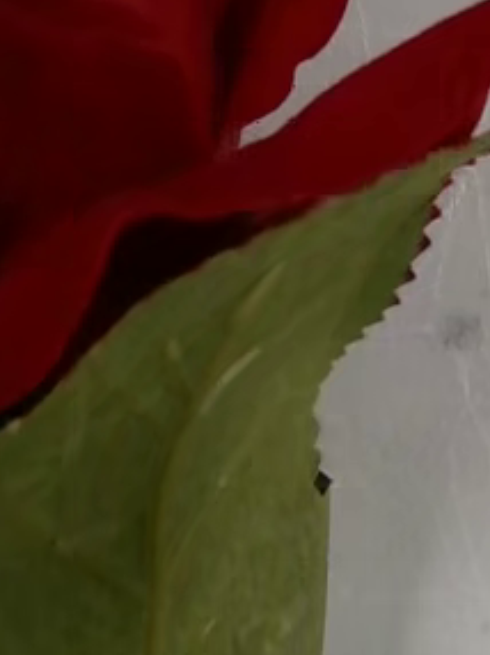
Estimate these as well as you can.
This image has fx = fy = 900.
Query: Judge whether point x=356, y=106 lies more than 5 cm away from the camera. Write 1 for yes and 0 for no.
Result: 1
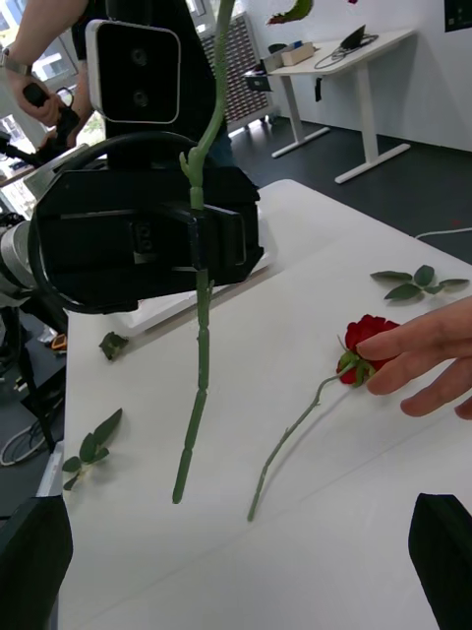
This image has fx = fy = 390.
Query: Judge whether point x=259, y=163 lies more than 600 cm away from the camera. Write 1 for yes and 0 for no.
Result: 0
